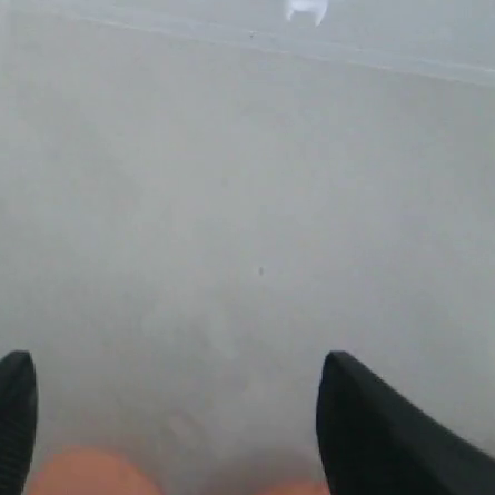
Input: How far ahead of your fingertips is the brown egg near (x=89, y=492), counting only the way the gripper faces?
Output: Roughly 3.0 cm ahead of the tips.
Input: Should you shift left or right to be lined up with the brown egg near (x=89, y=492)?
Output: From what I can see, left.
